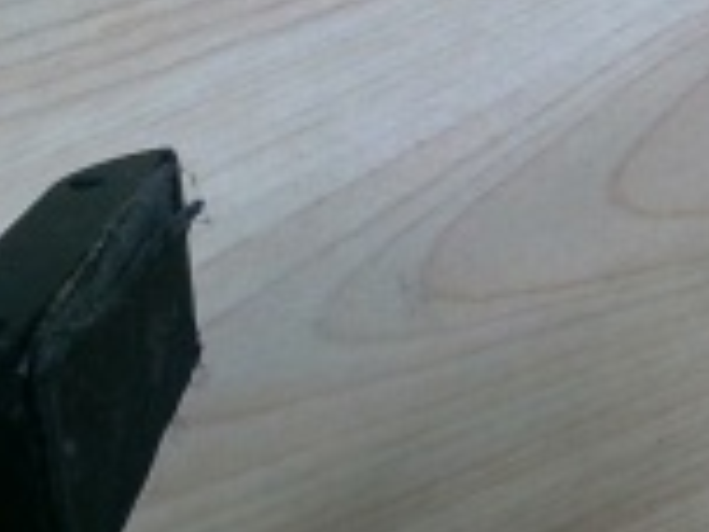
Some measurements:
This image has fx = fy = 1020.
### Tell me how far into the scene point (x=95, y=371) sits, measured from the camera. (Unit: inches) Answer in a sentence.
Point (x=95, y=371) has a depth from the camera of 3.2 in.

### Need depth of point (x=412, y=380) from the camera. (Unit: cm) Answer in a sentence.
In camera coordinates, point (x=412, y=380) has a depth of 13.1 cm.

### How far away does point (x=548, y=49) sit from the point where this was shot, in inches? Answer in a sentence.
From where the picture was taken, point (x=548, y=49) is about 5.8 in away.

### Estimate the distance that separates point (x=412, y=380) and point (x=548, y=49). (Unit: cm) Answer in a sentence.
The direct distance between point (x=412, y=380) and point (x=548, y=49) works out to 5.4 cm.

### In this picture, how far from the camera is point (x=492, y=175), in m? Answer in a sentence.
Point (x=492, y=175) lies at roughly 0.141 m from the camera.

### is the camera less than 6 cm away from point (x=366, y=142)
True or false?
False

